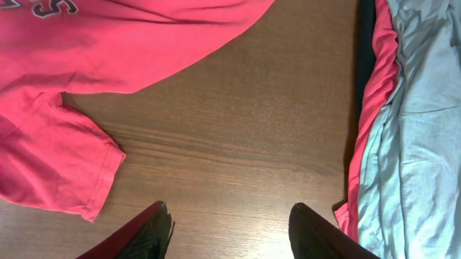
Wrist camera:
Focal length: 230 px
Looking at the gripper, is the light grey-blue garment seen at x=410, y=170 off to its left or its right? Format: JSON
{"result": "right"}
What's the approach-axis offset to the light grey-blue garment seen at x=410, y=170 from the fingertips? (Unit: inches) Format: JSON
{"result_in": 7.7}
